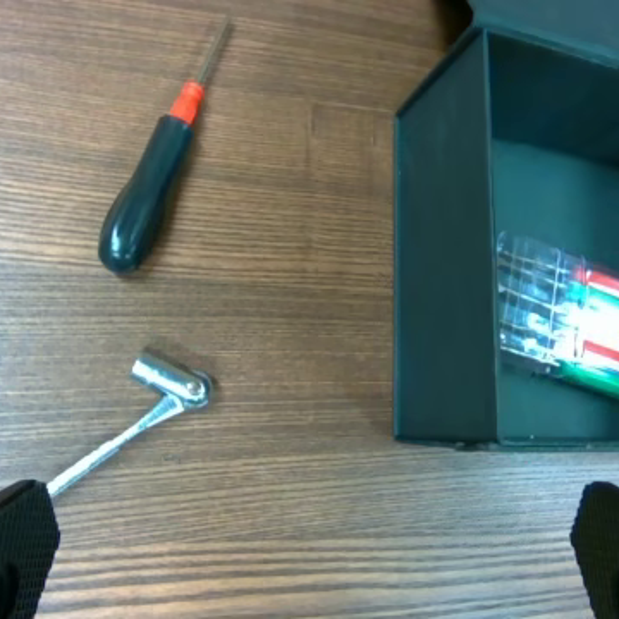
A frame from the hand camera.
the screwdriver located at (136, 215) offset from gripper (L/R) (centimetres): left: 8
distance from camera to the screwdriver (centimetres): 24
